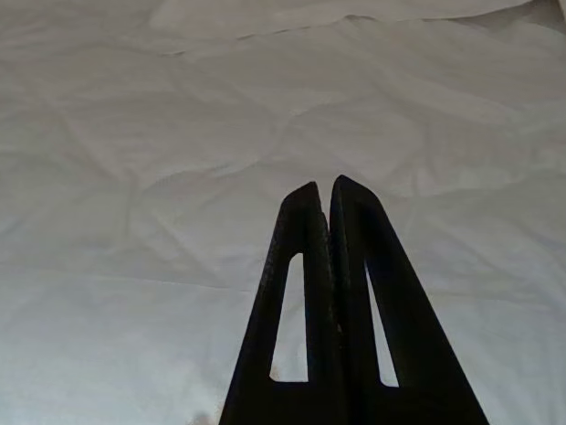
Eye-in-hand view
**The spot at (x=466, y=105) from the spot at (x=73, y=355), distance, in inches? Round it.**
It's about 22 inches.

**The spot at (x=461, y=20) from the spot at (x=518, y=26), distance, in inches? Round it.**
It's about 3 inches.

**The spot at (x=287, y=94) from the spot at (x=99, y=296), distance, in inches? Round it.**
It's about 15 inches.

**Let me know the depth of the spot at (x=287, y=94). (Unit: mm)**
798 millimetres from the camera.

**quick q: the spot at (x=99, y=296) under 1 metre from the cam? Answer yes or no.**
Yes.

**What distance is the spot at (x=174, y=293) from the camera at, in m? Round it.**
The spot at (x=174, y=293) sits about 0.55 metres away.

